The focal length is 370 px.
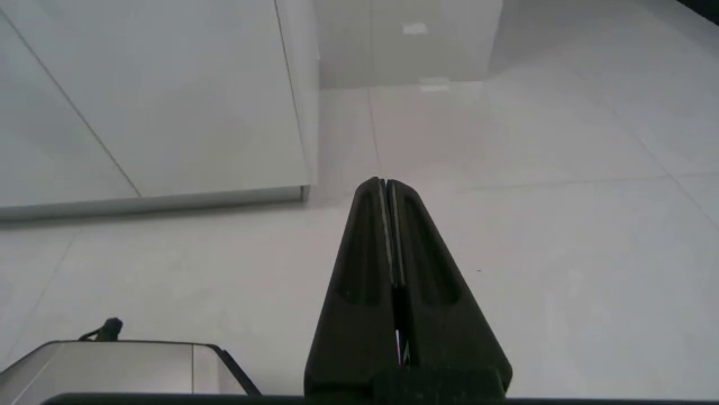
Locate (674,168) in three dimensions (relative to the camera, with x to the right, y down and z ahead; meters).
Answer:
(0.858, -0.095, 0.994)

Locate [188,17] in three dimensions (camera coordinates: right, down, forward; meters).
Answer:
(-0.256, -0.277, 0.545)

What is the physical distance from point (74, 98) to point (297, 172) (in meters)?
0.414

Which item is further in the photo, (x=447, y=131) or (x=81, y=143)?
(x=447, y=131)

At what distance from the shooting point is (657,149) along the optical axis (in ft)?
3.416

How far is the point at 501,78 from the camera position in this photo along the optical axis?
1285 millimetres

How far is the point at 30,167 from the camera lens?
72.3 cm

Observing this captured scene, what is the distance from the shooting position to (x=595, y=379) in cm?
65.2

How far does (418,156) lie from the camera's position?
1041mm

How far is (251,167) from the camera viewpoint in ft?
2.521

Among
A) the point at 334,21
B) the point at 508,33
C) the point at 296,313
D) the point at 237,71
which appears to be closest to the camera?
the point at 237,71

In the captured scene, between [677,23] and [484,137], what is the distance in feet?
3.851

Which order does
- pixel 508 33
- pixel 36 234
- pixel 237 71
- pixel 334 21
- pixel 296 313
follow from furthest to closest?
pixel 508 33, pixel 334 21, pixel 36 234, pixel 296 313, pixel 237 71

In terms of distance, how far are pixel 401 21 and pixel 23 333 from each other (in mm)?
1233

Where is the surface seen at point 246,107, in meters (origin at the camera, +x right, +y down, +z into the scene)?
(-0.204, -0.173, 0.664)

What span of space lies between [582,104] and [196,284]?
124.4cm

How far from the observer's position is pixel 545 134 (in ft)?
3.574

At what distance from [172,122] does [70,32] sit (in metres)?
0.189

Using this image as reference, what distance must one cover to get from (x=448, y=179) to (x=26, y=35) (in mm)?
877

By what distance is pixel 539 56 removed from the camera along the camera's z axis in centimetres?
137.6

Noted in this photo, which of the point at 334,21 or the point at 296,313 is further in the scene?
the point at 334,21

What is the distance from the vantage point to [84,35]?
54.8 cm
